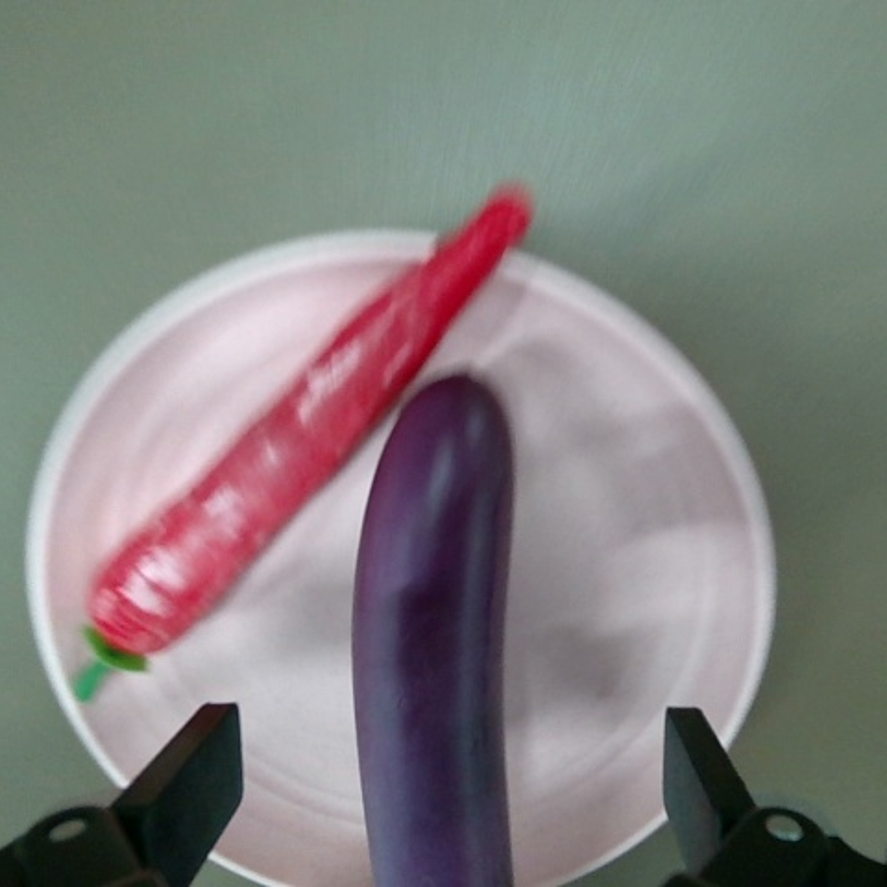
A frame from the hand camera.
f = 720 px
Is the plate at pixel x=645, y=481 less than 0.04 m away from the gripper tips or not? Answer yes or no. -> No
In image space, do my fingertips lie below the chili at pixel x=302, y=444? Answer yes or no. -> Yes
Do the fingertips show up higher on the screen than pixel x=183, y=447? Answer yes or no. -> No
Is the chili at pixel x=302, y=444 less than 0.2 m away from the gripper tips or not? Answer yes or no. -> Yes
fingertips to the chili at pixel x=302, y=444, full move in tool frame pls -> Left 0.040 m; up 0.062 m; forward 0.021 m
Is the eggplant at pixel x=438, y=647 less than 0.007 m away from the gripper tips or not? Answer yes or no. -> No
